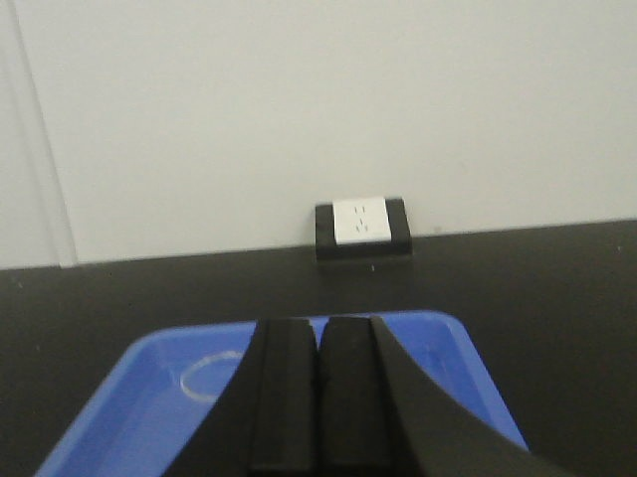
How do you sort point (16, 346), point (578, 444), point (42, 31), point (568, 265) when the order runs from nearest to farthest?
point (578, 444), point (16, 346), point (568, 265), point (42, 31)

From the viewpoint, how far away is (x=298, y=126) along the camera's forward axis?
79.9cm

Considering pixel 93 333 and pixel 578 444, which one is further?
pixel 93 333

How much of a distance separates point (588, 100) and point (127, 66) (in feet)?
2.377

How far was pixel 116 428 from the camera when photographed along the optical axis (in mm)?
414

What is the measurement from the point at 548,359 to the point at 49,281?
2.361ft

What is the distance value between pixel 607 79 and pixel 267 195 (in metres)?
0.566

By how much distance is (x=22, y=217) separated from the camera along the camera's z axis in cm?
84.7

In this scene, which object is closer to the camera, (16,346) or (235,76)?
(16,346)

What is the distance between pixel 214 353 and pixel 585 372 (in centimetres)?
35.1

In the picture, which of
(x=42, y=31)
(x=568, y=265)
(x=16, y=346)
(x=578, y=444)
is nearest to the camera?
(x=578, y=444)

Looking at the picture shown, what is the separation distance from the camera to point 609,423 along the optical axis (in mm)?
377

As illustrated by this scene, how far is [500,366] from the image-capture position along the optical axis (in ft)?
1.512

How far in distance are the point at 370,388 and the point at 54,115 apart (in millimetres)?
859

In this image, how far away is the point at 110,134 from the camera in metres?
0.809

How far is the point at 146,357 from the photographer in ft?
1.624

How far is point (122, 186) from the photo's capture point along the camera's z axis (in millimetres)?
831

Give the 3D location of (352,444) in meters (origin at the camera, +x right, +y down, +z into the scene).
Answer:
(0.005, 0.034, 0.075)

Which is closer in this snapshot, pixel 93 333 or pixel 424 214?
pixel 93 333

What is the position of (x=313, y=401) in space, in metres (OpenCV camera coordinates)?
(-0.001, 0.030, 0.083)

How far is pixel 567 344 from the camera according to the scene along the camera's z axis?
487mm

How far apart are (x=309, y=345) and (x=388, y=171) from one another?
73.4 cm

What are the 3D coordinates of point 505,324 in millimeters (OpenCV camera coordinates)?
(203, 111, 535)
